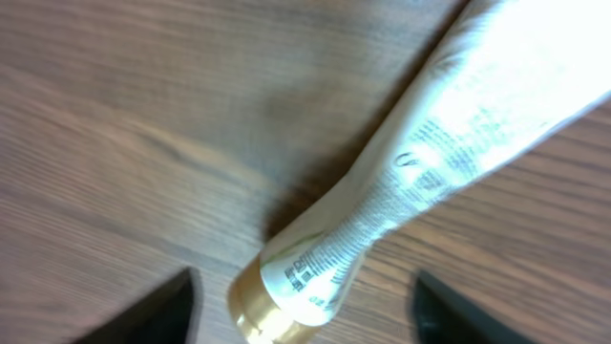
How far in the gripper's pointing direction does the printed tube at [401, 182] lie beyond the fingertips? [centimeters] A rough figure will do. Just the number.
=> 4
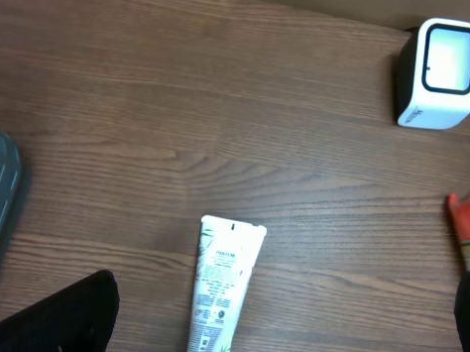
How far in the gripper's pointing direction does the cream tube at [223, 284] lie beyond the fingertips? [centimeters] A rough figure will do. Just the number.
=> 19
